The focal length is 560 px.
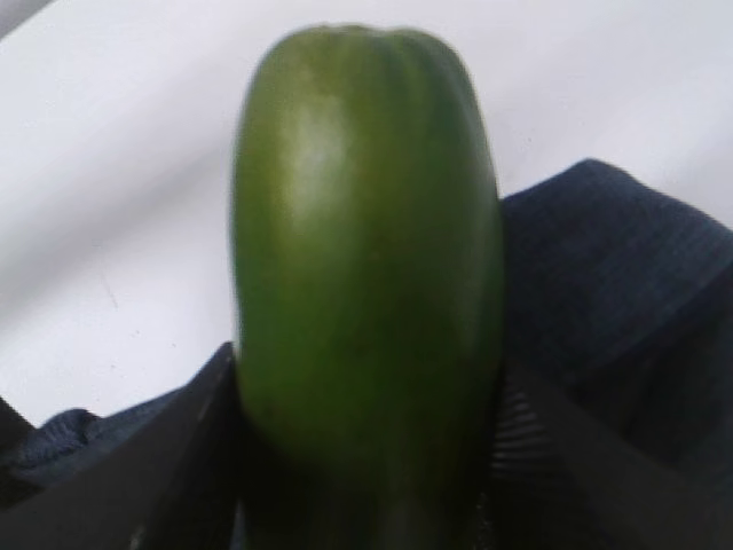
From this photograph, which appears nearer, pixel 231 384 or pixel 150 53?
pixel 231 384

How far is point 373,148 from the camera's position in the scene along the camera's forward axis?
3.21 inches

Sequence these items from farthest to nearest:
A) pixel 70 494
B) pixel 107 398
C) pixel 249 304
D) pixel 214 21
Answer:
pixel 214 21 → pixel 107 398 → pixel 249 304 → pixel 70 494

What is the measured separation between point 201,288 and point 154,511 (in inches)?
12.19

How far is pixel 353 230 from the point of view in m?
0.083

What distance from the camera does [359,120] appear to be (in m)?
0.082

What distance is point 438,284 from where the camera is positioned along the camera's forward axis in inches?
3.46

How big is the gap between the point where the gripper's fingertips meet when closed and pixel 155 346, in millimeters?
268

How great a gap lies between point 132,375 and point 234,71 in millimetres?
237

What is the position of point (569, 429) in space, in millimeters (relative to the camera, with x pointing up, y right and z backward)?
(-25, 29, -82)

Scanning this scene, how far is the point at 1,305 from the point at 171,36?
250 mm

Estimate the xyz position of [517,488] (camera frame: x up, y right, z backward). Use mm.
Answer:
(-37, 23, -89)

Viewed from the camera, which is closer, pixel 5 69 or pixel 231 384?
pixel 231 384

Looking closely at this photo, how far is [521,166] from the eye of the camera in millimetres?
342

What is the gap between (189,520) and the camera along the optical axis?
0.240 ft

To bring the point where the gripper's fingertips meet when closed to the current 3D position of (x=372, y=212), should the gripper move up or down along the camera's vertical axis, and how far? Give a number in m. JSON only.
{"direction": "up", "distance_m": 0.032}

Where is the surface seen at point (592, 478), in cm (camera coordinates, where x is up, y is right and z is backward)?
(-2.7, 2.7, -6.9)

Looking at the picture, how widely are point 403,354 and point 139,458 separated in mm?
39

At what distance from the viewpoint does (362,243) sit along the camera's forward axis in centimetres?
8.3

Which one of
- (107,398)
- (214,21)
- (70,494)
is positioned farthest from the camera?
(214,21)

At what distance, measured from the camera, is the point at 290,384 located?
0.291 ft

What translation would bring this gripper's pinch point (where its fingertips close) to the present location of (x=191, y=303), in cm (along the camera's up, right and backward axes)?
(-0.6, -11.1, -23.7)

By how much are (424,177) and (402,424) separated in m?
0.039

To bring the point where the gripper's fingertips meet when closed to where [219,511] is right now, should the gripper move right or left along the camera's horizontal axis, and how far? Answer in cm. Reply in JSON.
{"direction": "left", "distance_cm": 2.2}

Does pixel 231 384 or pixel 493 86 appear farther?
pixel 493 86

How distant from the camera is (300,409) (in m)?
0.089
